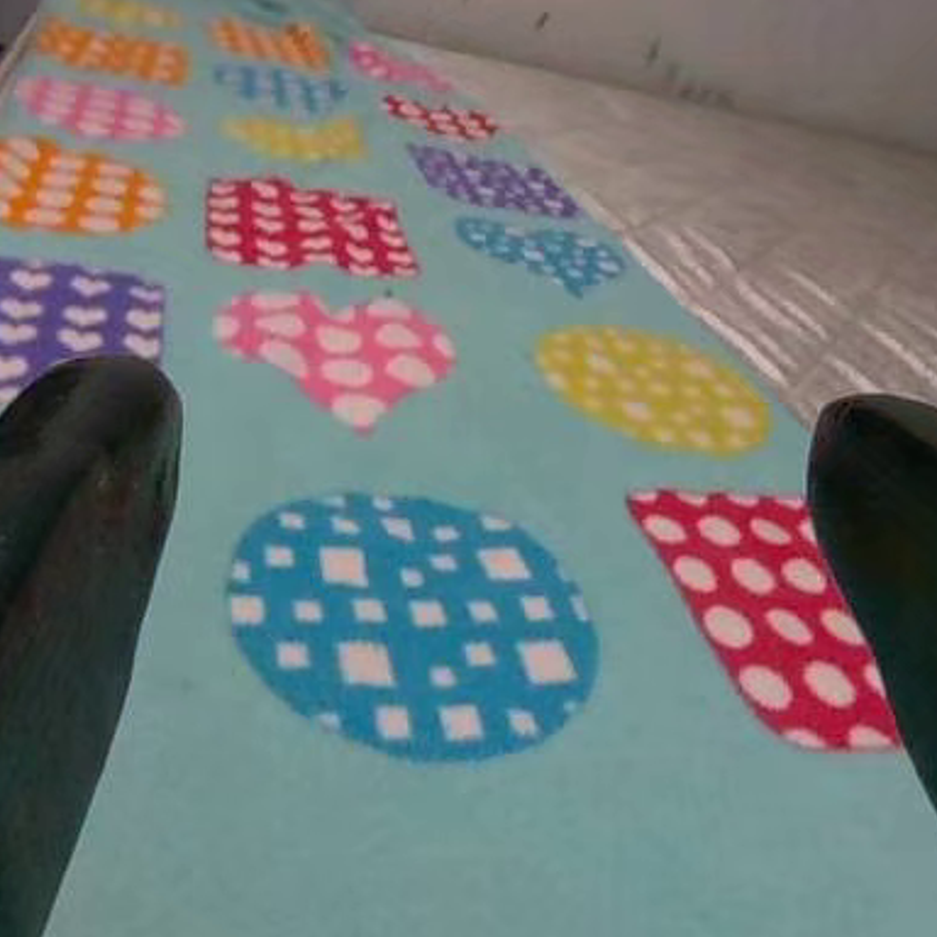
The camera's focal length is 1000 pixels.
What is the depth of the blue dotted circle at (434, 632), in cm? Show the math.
True size ~ 12.6 cm
Edges: (230, 581), (595, 673)
Size in pixels = sqrt((595 - 230)**2 + (673 - 581)**2) = 376 px
Distance from the camera = focal length * true size / size in pixels = 1000 * 12.6 / 376 = 33.5 cm
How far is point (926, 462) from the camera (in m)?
0.083
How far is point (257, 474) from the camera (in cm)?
38.8
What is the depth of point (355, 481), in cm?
40.0
